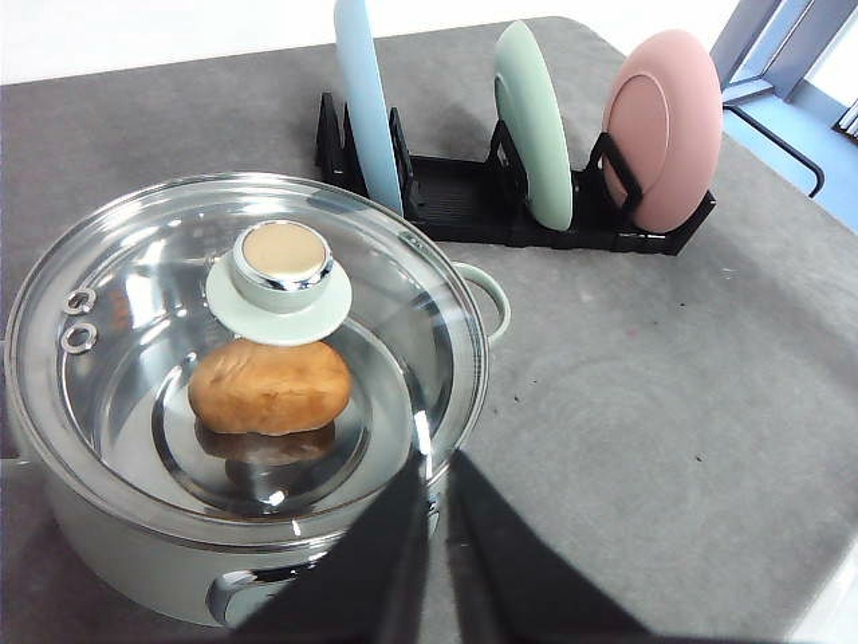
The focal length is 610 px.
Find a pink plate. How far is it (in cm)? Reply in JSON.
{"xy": [664, 128], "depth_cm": 57.6}
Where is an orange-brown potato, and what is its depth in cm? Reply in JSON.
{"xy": [268, 387], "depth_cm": 35.4}
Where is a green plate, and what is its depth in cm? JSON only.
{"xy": [534, 122], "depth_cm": 54.1}
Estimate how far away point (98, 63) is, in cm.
64.8
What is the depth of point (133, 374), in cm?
38.3
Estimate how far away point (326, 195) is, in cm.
40.8
